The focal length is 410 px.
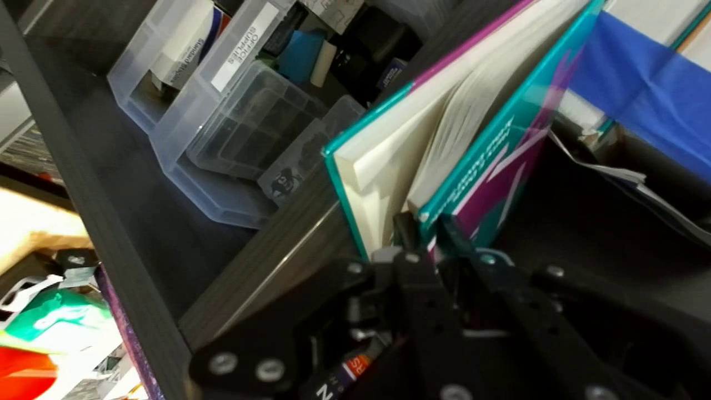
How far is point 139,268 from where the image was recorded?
241mm

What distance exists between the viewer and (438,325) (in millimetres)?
90

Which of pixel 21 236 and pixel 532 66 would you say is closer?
pixel 532 66

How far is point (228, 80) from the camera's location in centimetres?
35.9

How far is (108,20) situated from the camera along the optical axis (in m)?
0.424

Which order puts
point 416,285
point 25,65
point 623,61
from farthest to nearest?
point 25,65
point 623,61
point 416,285

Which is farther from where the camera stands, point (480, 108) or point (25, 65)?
point (25, 65)

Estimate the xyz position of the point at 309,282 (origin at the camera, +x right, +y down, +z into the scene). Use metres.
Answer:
(-0.013, 0.023, 0.114)

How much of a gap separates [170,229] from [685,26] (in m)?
0.354

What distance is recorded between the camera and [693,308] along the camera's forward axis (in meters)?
0.401

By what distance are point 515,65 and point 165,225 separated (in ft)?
0.835

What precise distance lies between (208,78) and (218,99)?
25mm

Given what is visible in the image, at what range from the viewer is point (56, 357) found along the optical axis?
81.2cm

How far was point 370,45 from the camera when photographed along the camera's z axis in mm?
420

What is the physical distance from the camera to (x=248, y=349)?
0.088 metres

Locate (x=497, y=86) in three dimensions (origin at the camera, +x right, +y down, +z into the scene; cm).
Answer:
(6.3, -5.1, 18.3)

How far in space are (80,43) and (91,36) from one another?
0.043 ft
